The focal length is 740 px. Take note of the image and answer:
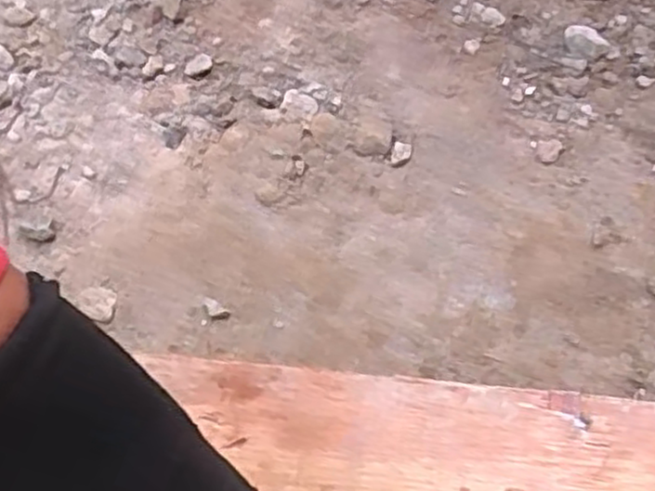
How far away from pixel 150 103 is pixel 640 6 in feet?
1.362

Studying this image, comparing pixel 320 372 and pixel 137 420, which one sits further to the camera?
pixel 320 372

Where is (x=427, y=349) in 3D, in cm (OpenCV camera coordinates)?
(6.5, 6.6, 47.1)

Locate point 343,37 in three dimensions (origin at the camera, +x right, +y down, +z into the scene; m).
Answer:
(0.014, -0.175, 0.611)

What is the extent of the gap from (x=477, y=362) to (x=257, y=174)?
213 mm

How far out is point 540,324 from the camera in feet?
1.544

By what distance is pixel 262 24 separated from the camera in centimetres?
63.6

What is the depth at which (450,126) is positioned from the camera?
0.548m

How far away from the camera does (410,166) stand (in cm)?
53.6

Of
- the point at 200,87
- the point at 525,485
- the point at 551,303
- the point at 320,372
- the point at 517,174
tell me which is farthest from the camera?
the point at 200,87

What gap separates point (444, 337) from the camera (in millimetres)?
473

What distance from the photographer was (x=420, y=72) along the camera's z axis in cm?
58.3

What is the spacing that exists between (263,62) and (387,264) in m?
0.220

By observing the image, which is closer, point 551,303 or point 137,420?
point 137,420

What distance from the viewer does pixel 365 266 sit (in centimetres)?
50.5

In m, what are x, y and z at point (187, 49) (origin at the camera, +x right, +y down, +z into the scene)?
(-0.119, -0.169, 0.640)

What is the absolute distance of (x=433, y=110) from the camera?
0.559 meters

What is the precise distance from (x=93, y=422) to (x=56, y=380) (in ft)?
0.064

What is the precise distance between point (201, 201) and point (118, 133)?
4.07 inches

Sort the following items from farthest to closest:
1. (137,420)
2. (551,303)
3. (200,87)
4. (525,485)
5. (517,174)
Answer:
(200,87) → (517,174) → (551,303) → (525,485) → (137,420)

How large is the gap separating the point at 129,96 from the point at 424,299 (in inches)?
11.89

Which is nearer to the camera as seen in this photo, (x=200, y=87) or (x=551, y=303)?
(x=551, y=303)

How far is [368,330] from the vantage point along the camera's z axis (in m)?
0.483
